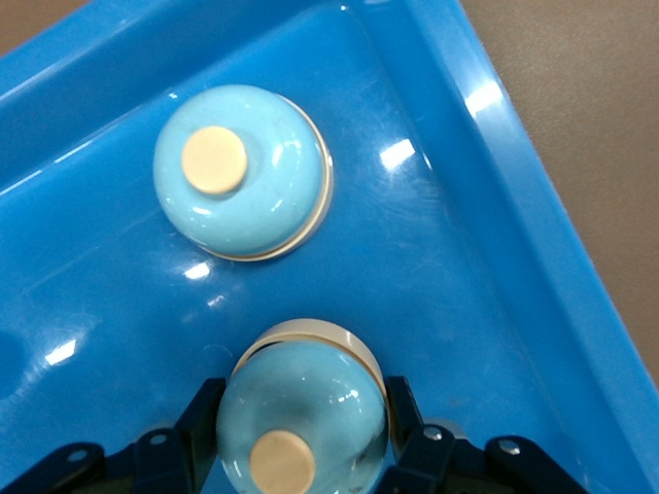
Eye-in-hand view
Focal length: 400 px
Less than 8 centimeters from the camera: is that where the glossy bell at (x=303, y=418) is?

no

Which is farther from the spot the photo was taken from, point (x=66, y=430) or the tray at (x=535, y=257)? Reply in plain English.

Point (x=66, y=430) is deeper.

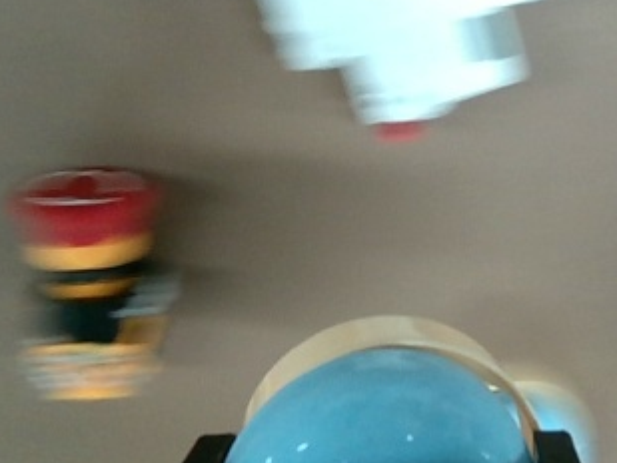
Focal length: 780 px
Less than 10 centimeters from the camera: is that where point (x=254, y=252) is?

no

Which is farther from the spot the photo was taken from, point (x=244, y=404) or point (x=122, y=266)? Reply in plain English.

Point (x=244, y=404) is deeper.

